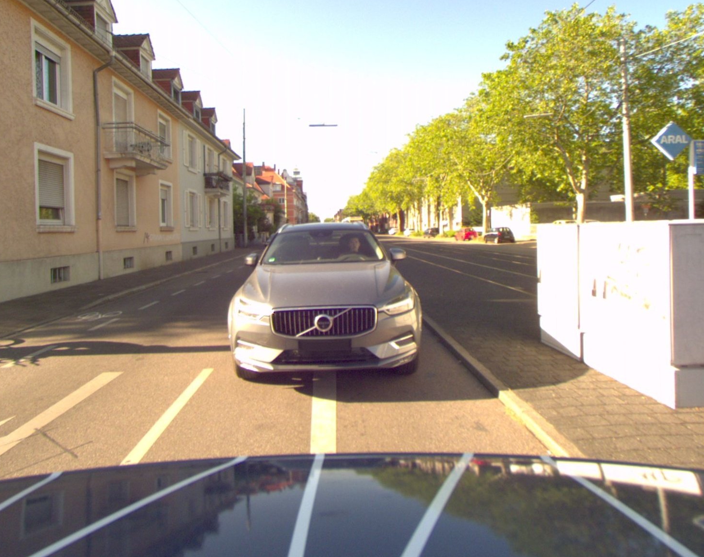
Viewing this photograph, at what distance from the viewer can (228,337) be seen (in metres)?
4.07

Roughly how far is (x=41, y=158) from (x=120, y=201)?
4.53 m

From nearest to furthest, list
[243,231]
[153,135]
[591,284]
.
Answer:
[591,284] → [153,135] → [243,231]

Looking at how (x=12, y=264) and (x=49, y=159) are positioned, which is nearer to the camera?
(x=12, y=264)

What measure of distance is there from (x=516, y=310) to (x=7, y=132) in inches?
458

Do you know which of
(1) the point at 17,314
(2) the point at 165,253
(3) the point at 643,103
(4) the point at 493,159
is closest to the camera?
(1) the point at 17,314

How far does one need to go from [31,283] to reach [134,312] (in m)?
3.25

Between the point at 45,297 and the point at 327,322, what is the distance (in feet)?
34.1

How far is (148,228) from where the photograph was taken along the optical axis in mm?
17321

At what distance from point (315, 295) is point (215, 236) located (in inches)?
1008

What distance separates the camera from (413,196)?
79367mm

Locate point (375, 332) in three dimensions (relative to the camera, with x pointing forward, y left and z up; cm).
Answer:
(396, -19, -46)

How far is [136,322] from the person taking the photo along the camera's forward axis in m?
8.42

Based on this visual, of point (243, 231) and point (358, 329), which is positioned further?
point (243, 231)

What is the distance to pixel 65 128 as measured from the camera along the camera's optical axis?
11.4m

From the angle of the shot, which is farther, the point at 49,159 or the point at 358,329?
the point at 49,159

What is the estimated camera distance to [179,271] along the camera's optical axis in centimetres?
1740

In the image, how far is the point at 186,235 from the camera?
2218cm

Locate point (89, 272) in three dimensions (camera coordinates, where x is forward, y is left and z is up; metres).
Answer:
(12.89, 8.06, 0.17)

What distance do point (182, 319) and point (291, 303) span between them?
212 inches

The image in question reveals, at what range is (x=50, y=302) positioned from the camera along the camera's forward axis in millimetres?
10102

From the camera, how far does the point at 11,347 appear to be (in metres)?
6.68

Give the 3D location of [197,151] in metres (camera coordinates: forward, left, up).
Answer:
(23.88, 8.89, 7.24)
